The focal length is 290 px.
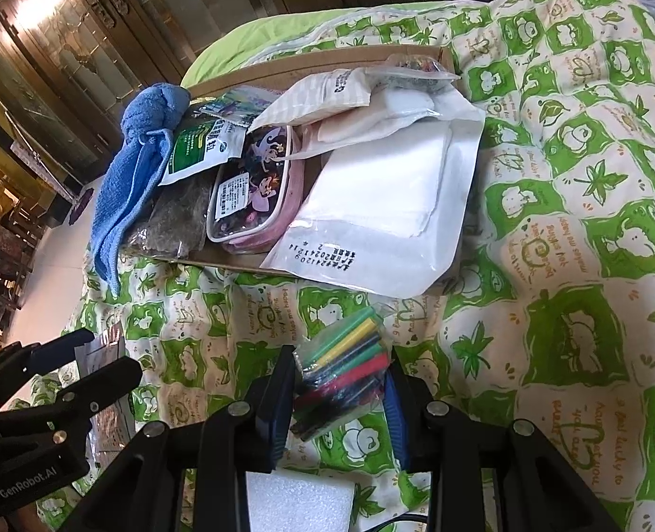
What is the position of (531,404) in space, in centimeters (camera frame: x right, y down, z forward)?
(7.0, 4.7, 7.4)

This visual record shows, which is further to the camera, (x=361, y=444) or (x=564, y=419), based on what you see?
(x=361, y=444)

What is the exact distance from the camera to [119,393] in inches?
4.25

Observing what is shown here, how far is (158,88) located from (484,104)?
0.898ft

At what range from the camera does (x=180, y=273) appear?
0.224m

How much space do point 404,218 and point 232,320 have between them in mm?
119

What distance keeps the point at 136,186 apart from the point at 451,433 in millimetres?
248

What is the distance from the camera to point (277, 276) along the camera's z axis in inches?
7.31

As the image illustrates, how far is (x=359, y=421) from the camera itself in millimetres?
142

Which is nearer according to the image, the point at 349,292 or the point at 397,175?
the point at 397,175

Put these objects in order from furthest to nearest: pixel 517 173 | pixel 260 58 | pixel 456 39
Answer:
pixel 260 58, pixel 456 39, pixel 517 173

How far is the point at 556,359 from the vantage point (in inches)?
2.97

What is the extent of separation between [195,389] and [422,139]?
21.2cm

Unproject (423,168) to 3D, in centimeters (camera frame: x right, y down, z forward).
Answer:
(4.7, -4.8, 13.3)

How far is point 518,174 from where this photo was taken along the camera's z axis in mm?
133

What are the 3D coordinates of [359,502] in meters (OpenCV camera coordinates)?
(0.016, 0.124, 0.116)

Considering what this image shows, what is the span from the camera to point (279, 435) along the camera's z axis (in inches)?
2.91

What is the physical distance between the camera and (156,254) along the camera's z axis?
17.6 centimetres

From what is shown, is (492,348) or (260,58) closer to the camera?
(492,348)

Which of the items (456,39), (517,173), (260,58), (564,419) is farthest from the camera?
(260,58)

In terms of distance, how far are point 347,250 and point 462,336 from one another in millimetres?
67

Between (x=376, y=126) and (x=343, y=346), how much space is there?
0.121 metres

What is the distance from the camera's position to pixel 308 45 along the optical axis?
0.893 ft
